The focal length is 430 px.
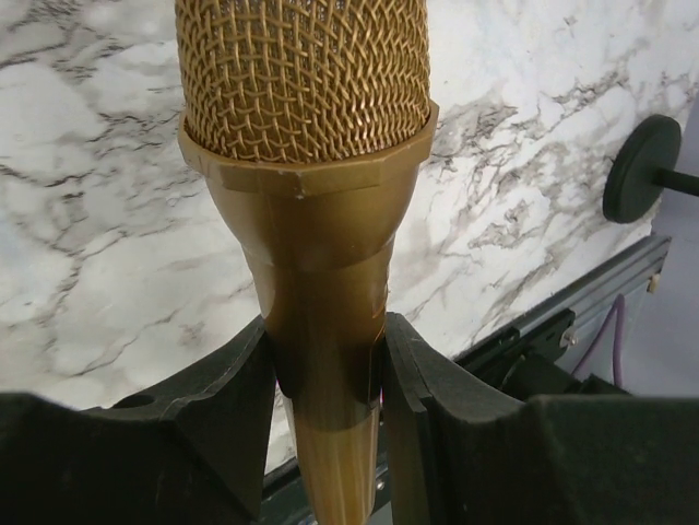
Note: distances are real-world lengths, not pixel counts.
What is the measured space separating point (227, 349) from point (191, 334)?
0.130 metres

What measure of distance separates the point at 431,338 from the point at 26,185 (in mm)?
286

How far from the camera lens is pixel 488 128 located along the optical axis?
0.284 m

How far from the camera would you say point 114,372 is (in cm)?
20.6

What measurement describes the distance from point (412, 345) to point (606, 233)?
0.444 metres

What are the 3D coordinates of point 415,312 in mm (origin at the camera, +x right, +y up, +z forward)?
(48, -34, 325)

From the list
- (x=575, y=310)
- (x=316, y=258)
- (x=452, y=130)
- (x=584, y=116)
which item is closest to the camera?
(x=316, y=258)

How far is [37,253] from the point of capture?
0.547ft

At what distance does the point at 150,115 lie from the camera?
0.169 meters

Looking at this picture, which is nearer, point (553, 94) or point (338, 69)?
point (338, 69)

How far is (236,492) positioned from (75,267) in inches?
5.43

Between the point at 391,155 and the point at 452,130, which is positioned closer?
the point at 391,155

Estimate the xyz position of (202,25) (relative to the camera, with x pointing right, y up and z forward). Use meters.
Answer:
(-0.023, 0.037, 0.065)

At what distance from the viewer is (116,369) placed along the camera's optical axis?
0.678 ft

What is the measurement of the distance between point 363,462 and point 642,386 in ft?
2.318

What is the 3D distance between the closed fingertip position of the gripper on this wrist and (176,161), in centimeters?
10.0

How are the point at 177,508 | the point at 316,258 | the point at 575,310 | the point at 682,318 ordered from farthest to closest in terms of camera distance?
the point at 682,318
the point at 575,310
the point at 316,258
the point at 177,508

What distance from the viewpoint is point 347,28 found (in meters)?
0.064

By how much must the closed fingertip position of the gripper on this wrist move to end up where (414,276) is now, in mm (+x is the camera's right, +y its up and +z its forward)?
(51, 13, 157)

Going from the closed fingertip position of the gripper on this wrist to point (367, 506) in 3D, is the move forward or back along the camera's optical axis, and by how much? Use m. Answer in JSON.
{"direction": "forward", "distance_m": 0.032}

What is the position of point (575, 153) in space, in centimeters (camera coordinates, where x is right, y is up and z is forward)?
(18.8, 9.6, 35.8)

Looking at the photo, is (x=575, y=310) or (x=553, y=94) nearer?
(x=553, y=94)

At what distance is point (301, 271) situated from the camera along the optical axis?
9.0 centimetres

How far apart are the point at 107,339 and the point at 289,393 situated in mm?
116

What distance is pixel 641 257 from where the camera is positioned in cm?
55.1

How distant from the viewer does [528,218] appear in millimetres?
358

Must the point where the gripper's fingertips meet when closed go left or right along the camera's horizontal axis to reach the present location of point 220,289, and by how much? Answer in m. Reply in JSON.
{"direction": "left", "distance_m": 0.062}
